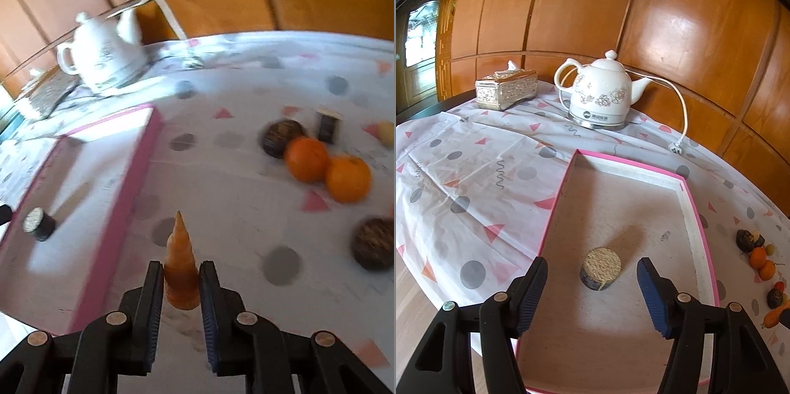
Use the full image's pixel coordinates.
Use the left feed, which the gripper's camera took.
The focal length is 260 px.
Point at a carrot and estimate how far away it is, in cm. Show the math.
Location: (181, 264)
Opposite edges: (162, 262), (194, 260)
Size in the image = √((194 - 162)² + (262 - 260)²) = 32 px
True size ≈ 1.4 cm
Depth = focal length × true size / size in the image = 260 × 1.4 / 32 = 11.4 cm
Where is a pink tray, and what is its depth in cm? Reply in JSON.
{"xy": [140, 167], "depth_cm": 27.8}
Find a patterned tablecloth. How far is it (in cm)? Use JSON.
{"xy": [270, 226], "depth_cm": 19.6}
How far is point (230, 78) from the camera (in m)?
0.329
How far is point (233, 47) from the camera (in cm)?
41.7
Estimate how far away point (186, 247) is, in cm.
11.5
